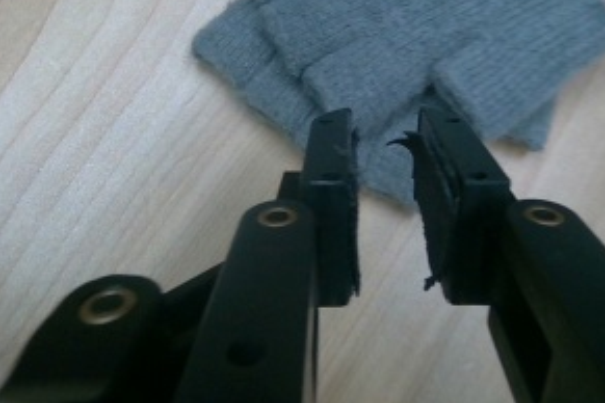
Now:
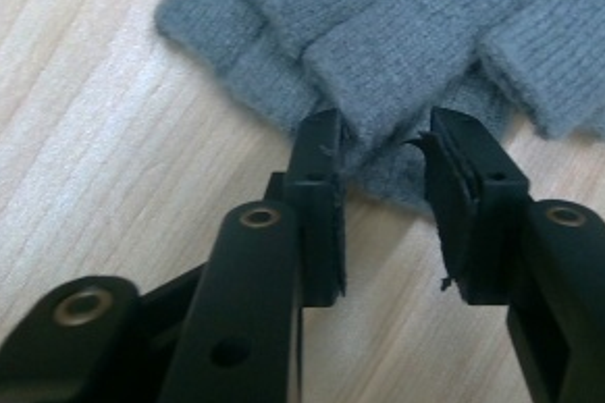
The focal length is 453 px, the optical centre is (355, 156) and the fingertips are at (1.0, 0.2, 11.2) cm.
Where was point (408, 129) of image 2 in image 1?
[381, 133]
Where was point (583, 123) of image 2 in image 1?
[511, 132]
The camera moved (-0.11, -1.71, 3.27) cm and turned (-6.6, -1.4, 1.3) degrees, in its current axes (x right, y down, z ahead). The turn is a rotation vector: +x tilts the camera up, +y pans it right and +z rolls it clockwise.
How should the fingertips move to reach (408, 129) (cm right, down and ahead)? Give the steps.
Same point in image 1: (381, 133)
Lens distortion: small
With the camera's turn undone = (381, 133) rotated by (6.6, 1.4, -1.3) degrees = (391, 79)
Shift in y = 79 − 129 = -50 px
Pixels from centre = 79 − 156 = -77 px
Depth = (focal length × move down − pixels from centre × move ahead) / shift = (453 × (-1.71) − (-77) × 3.27) / (-50) = (-774.63 − (-251.79)) / (-50) = -522.84 / (-50) = 10.5 cm
Right of the camera = (x − centre x) × depth / focal length = (408 − 355) × 10.5 / 453 = 1.2 cm
Down from the camera = (y − centre y) × depth / focal length = (129 − 156) × 10.5 / 453 = -0.6 cm
From the fingertips = (right, down, depth) − fingertips = (1.2, -0.6, 10.5) − (1.0, 0.2, 11.2) = (0.2, -0.8, -0.7) cm
Is that point where the fingertips would close? yes
